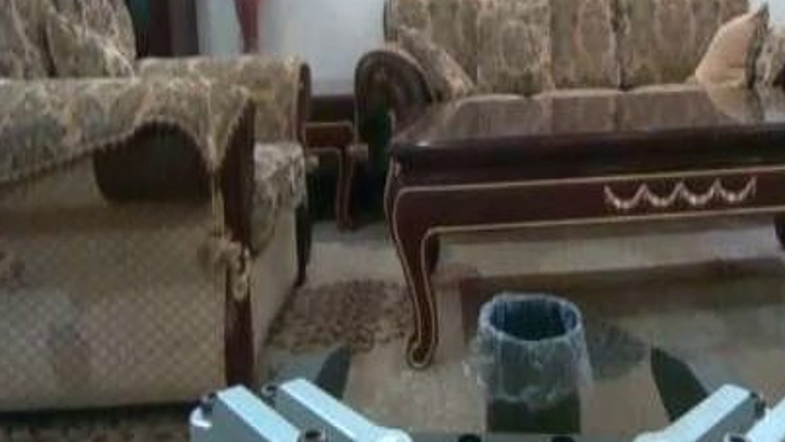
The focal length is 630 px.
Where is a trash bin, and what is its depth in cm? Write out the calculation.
Location: (532, 353)
Edges: (476, 364), (589, 364)
Apparent span = 589 - 476 = 113 px
Real span ~ 23.3 cm
Depth = focal length * real span / apparent span = 630 * 23.3 / 113 = 129.9 cm
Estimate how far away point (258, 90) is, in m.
2.223
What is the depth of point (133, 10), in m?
3.242
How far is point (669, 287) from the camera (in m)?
2.247
